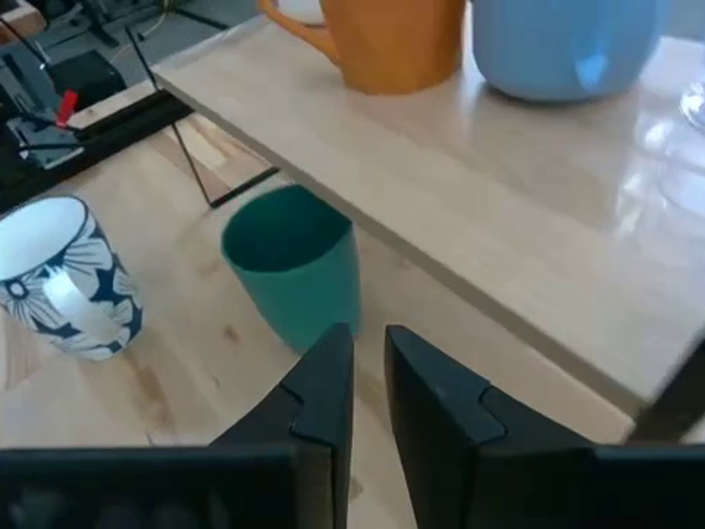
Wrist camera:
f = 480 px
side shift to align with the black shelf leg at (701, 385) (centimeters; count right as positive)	7
